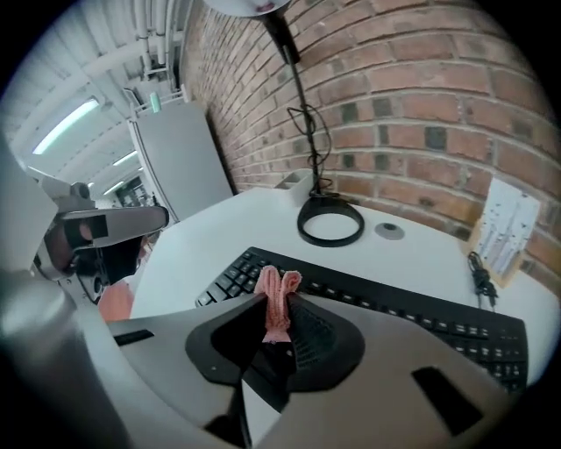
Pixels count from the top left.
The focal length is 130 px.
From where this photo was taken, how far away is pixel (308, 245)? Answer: 24.1 centimeters
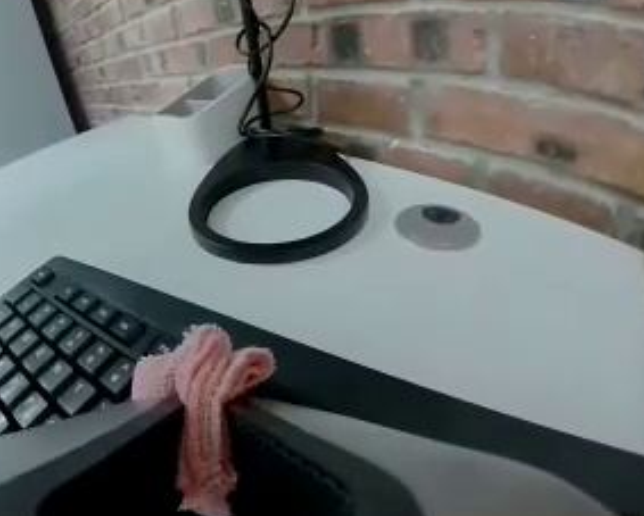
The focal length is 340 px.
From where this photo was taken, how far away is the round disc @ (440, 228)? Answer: 24.8 centimeters
